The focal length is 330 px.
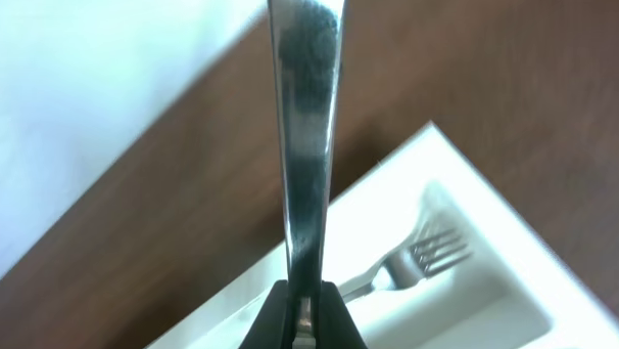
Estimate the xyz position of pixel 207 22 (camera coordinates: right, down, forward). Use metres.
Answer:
(-0.088, -0.132, 0.285)

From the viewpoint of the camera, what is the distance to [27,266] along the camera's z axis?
1.376 ft

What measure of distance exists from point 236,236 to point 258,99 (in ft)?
0.405

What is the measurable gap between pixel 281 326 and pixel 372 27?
24.9 centimetres

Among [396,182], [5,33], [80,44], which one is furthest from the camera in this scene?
[80,44]

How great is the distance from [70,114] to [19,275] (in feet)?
0.939

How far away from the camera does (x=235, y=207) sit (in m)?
0.295

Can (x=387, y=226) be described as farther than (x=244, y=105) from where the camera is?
No

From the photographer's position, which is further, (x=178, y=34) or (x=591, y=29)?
(x=178, y=34)

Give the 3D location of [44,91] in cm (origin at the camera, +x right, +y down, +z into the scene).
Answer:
(-21.4, -6.7, 26.0)

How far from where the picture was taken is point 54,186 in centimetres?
35.1

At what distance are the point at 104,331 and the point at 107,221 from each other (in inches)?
4.63

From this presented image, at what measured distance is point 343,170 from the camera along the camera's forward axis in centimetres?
25.9

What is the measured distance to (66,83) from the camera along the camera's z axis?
264mm

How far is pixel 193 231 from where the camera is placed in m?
0.311

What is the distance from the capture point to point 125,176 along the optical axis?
1.174 feet

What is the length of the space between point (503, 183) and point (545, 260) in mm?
67

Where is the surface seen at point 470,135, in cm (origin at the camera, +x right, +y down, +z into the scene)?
(10.8, -2.6, 22.5)

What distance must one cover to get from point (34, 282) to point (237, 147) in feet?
1.133

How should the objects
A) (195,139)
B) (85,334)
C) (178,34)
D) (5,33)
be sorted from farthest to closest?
(85,334) → (195,139) → (178,34) → (5,33)

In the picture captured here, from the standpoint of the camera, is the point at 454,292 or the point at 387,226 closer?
the point at 454,292

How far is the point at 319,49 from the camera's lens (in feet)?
0.157

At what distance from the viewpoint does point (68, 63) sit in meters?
0.252
